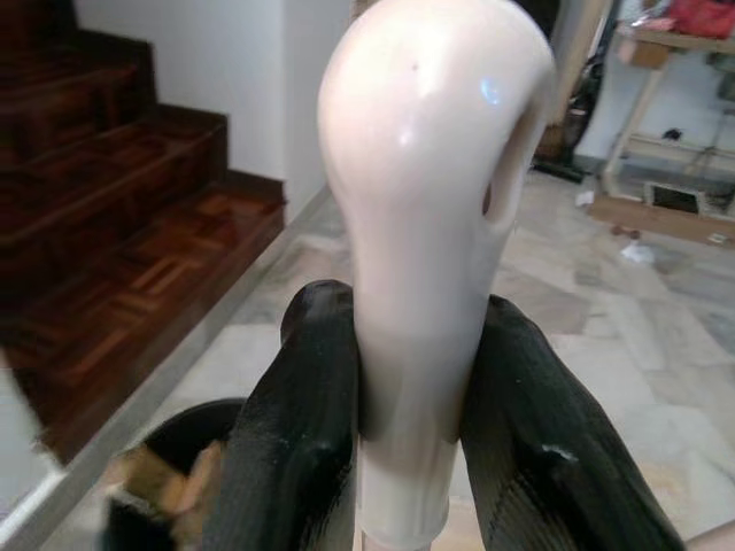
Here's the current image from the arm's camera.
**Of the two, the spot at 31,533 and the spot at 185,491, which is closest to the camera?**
spot at 185,491

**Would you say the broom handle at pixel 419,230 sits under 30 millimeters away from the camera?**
No.

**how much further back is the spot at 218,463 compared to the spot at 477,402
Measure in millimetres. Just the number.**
574

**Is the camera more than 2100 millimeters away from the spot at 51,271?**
No.

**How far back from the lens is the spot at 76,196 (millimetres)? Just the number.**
936

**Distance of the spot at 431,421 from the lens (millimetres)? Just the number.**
79

